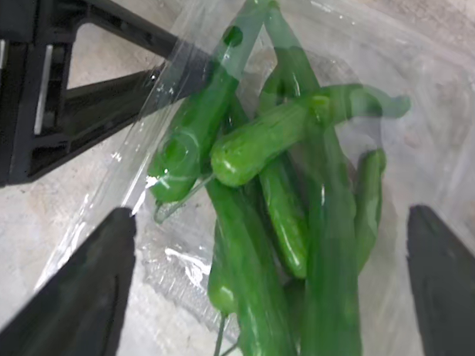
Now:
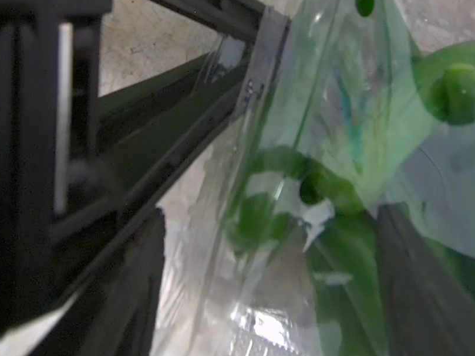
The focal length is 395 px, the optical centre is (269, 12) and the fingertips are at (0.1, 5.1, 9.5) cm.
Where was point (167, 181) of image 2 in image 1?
[102, 135]
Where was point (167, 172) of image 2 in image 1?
[101, 131]
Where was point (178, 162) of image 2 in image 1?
[111, 126]
